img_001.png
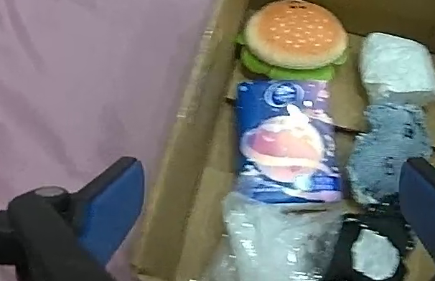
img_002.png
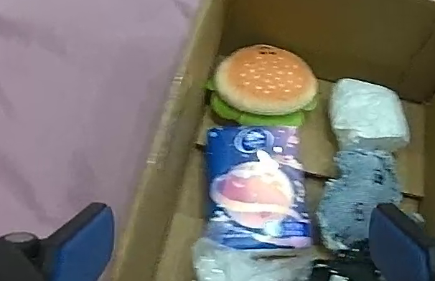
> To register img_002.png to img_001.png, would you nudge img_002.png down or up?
up
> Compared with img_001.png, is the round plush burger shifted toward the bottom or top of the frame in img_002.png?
bottom
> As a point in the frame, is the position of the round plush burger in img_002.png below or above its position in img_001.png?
below
